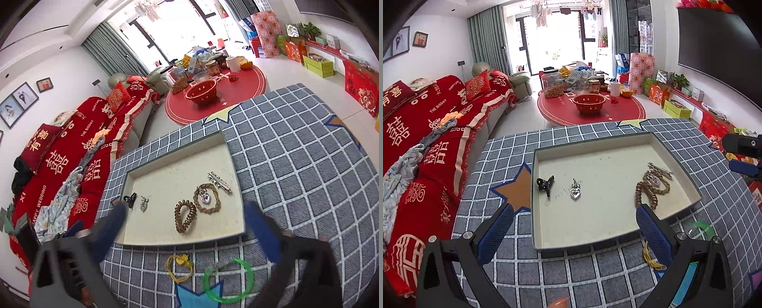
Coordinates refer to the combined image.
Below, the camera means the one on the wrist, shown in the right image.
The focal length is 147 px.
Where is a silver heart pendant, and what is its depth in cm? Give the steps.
Location: (576, 189)
Endpoints: (575, 178), (575, 199)
Size in pixels = 199 − 178 = 21 px
Actual size ≈ 3.8 cm
Distance from the camera = focal length × actual size / size in pixels = 147 × 3.8 / 21 = 26.6 cm
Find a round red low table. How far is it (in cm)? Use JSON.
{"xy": [560, 114], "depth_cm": 78.2}
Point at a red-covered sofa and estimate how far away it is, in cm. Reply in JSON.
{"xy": [449, 167], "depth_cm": 62.5}
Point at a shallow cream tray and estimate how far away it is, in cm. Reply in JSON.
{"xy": [595, 217], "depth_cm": 21.9}
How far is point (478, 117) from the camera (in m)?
1.016
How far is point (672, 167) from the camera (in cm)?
26.7
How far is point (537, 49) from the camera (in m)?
3.339
